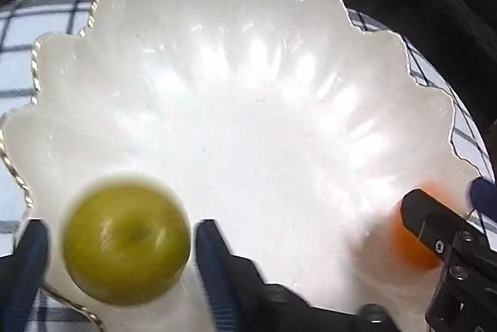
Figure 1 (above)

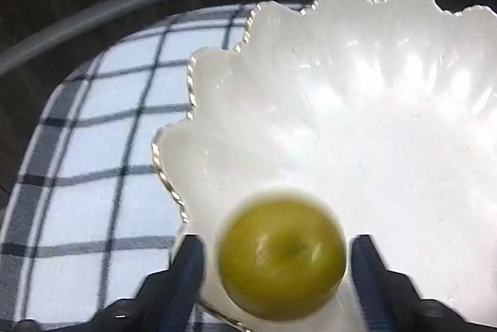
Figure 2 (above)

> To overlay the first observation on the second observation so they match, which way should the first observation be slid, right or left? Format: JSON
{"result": "right"}
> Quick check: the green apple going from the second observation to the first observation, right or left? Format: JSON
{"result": "left"}
